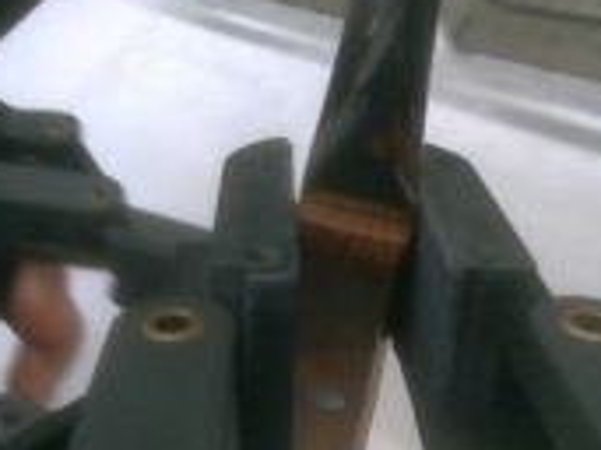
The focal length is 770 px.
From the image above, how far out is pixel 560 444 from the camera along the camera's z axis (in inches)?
2.48

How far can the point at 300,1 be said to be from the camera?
34.4 cm

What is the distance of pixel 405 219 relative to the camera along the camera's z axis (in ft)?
0.28

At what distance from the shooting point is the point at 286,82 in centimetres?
32.8

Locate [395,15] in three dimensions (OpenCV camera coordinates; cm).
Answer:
(1.0, -2.2, 7.8)

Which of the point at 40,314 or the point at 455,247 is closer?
the point at 455,247

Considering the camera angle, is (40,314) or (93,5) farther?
(93,5)

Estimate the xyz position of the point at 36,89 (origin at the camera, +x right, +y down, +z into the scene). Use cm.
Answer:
(-14.8, -7.6, 41.8)

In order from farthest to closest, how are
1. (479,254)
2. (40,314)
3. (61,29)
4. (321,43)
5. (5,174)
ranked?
(61,29), (321,43), (40,314), (5,174), (479,254)

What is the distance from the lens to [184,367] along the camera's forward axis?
0.07m

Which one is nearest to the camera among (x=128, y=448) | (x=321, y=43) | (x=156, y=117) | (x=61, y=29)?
(x=128, y=448)

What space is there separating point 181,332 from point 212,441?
0.058 feet

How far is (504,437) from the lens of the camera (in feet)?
0.26

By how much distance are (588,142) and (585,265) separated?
0.04m

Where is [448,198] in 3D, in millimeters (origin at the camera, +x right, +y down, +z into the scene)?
(16, -3, 87)

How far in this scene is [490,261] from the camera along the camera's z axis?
0.246 ft

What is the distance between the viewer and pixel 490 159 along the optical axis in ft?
0.84

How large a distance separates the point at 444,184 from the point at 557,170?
166mm

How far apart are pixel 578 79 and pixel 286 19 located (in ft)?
0.48

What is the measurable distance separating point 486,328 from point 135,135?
0.30 metres

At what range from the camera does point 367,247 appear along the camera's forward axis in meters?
0.09

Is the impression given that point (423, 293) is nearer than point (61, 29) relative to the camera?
Yes

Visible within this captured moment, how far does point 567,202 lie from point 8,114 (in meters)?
0.16
